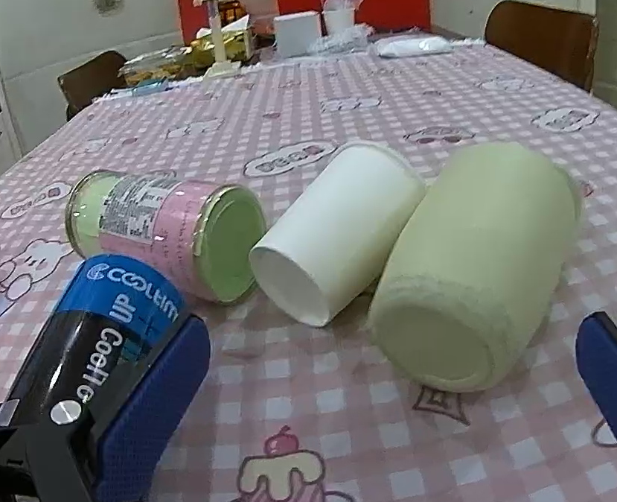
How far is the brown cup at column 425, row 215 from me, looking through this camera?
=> no brown cup in this image
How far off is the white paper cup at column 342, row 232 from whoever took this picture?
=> 227 millimeters
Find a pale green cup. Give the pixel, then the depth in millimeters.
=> column 476, row 261, 162 millimeters
